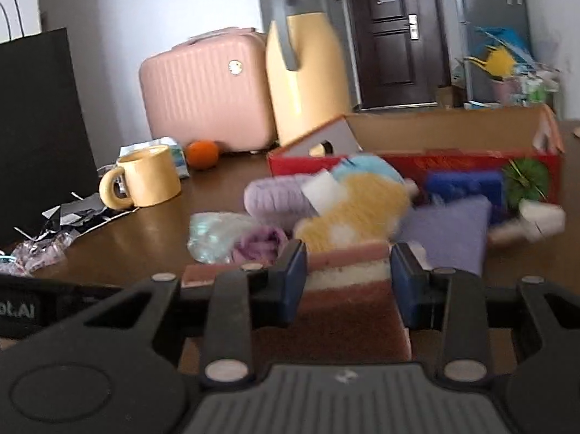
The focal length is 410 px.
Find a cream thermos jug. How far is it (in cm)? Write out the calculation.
Position in the image: (303, 52)
Edges: (266, 65), (342, 52)
Apparent size = sqrt((342 - 266)^2 + (65 - 52)^2) = 77 px
True size: about 13.1 cm
Depth = focal length * true size / apparent size = 410 * 13.1 / 77 = 69.8 cm
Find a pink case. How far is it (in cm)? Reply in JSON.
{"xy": [205, 89], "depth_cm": 75.3}
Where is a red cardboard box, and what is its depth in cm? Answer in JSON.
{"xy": [506, 138], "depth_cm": 56.4}
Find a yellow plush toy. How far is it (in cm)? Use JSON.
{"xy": [375, 202], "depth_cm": 30.3}
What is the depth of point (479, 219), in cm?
31.8
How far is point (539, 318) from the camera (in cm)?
7.1
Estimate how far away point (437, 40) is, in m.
4.602
